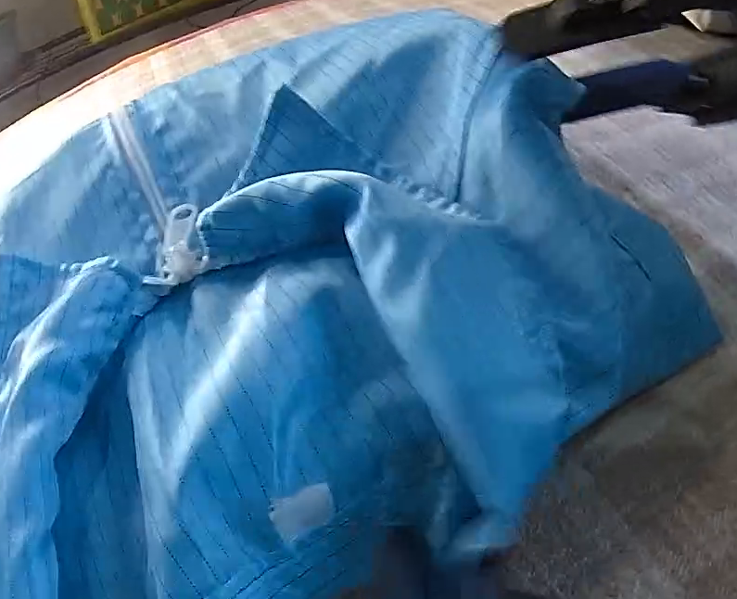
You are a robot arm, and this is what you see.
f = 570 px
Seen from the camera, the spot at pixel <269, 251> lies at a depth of 17.1 cm.
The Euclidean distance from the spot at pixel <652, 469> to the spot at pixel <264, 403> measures 10.9 cm.
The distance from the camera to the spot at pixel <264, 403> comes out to 13.1 cm.
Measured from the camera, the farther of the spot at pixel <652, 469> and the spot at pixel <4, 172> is the spot at pixel <4, 172>.
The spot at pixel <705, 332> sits 16.7 cm from the camera.
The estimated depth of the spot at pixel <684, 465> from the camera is 14.2 cm.
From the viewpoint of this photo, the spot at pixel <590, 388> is 14.6 cm away.
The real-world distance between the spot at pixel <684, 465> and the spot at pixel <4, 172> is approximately 45.3 cm.
